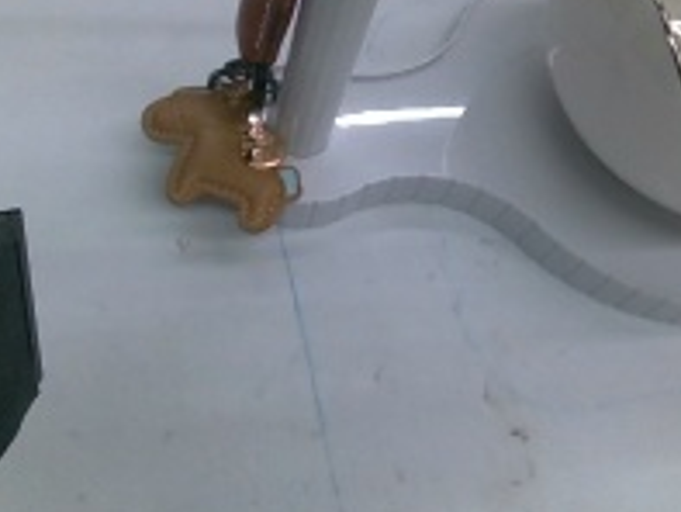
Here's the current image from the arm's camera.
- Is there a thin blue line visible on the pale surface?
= Yes, a thin blue line runs along the pale surface.
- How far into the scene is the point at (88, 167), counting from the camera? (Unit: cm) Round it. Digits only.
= 25
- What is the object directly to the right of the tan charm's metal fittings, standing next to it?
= A pale grey cylindrical post
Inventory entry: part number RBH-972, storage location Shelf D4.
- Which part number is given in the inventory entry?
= The part number given is RBH-972.
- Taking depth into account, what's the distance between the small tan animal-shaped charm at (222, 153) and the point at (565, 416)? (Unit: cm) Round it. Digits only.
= 14
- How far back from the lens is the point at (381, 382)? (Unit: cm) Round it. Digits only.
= 24
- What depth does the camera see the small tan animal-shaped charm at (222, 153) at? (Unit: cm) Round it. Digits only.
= 23
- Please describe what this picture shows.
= The picture shows a tan, animal-shaped charm with metal fittings lying beside a pale cylindrical post on a whitish, slightly marked surface, with a curved grey ribbed strip nearby and a dark object at the left edge.
